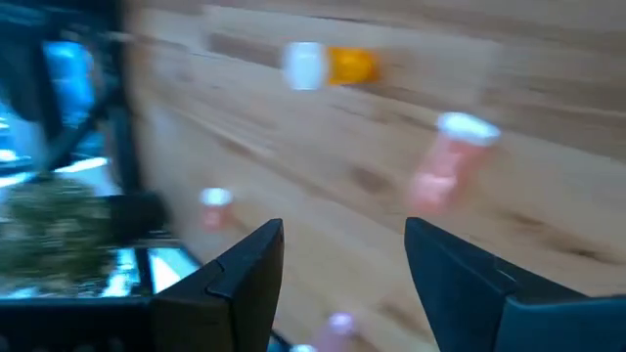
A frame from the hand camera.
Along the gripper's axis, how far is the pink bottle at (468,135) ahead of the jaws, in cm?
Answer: about 9.1 centimetres
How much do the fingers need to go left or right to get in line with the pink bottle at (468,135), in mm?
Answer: right by 79 millimetres
